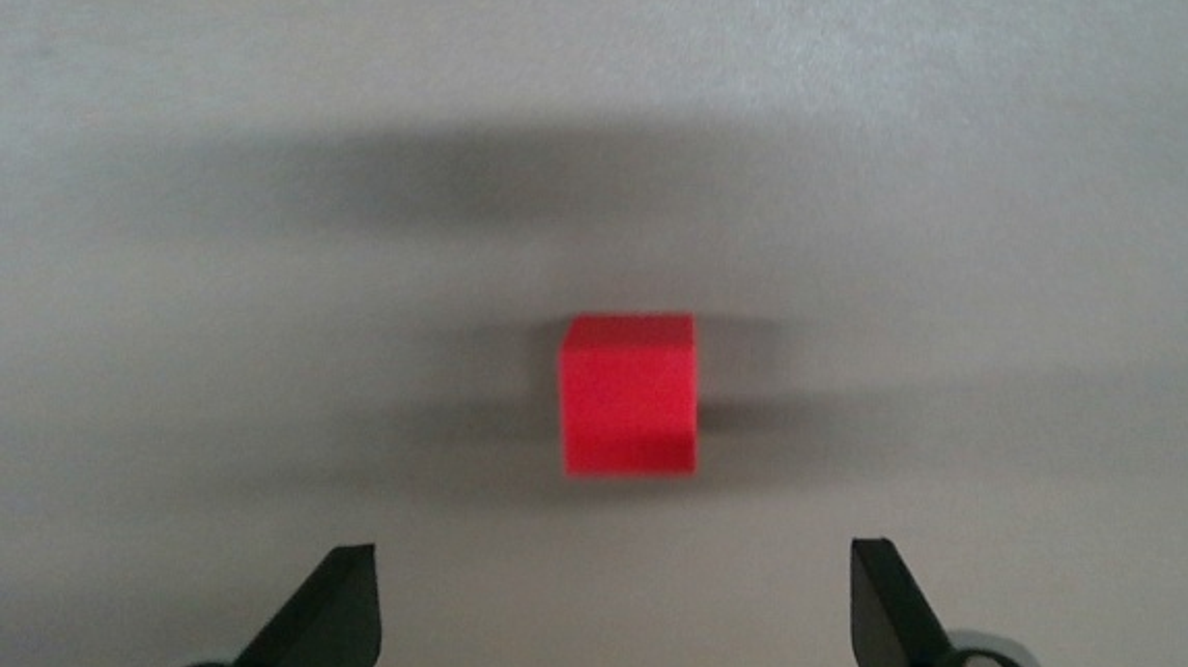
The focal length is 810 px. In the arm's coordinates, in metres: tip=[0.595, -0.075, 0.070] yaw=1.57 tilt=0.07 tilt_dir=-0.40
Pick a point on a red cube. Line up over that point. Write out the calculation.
Red cube: pixel (629, 365)
Spot straight below the gripper: (627, 475)
Offset right in the picture ≈ 0.000 m
Offset up in the picture ≈ 0.028 m
Picture right, in the arm's axes = (cos(yaw), sin(yaw)) = (cos(1.57), sin(1.57)) = (0.001, 1.000)
Picture up, in the arm's axes = (-sin(yaw), cos(yaw)) = (-1.000, 0.001)
Move = offset right × picture right + offset up × picture up = 0.000 × (0.001, 1.000) + 0.028 × (-1.000, 0.001) = (-0.028, 0.000) m
Target = tip + move = (0.595, -0.075) + (-0.028, 0.000) = (0.567, -0.075) m
Length of the move = √((-0.028)² + 0.000²) = 0.028 m
Lined up before the move (within 0.02 m)? 0.028 ≥ 0.02, so no
